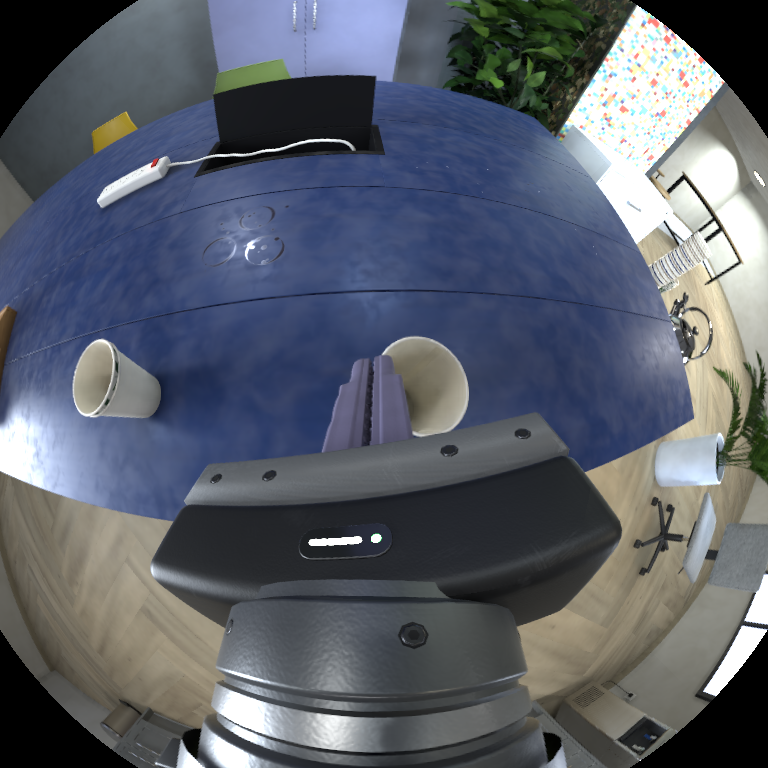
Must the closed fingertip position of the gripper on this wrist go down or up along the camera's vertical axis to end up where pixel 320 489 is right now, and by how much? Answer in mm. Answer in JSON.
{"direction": "down", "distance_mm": 33}

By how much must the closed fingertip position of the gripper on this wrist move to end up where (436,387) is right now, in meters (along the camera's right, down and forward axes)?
(0.052, 0.010, 0.057)

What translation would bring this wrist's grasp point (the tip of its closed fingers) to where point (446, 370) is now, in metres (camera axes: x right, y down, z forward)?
(0.058, -0.004, 0.040)

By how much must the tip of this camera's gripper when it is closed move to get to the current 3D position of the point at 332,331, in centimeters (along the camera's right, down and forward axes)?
(-5.1, -5.0, 10.9)

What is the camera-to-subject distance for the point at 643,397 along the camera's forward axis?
0.34 meters

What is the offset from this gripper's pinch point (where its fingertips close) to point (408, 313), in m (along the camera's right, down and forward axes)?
(0.034, -0.075, 0.126)

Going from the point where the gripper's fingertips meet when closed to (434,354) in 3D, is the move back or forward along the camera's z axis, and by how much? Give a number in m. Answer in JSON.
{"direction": "forward", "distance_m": 0.036}

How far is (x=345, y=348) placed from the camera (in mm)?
292

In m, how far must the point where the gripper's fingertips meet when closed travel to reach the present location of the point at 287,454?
0.14

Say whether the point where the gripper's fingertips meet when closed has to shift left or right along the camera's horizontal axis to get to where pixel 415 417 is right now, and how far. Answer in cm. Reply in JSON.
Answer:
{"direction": "right", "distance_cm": 3.7}

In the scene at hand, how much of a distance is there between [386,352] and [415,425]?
90mm

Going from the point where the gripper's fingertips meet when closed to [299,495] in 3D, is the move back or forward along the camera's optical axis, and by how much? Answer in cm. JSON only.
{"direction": "back", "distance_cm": 12.3}

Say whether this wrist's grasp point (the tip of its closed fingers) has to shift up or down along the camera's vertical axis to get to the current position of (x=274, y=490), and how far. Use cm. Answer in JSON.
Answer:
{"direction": "down", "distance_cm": 3.5}

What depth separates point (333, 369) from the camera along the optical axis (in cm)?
28.4

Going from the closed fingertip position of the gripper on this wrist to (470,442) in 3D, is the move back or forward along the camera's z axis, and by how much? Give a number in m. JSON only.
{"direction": "back", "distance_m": 0.117}

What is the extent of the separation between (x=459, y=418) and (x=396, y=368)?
80 mm

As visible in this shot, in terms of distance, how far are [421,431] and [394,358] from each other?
0.211 ft

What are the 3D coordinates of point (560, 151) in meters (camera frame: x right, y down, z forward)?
(0.609, -0.802, 0.562)

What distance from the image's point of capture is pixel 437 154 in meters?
0.42

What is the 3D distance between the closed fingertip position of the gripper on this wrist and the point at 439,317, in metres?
0.16
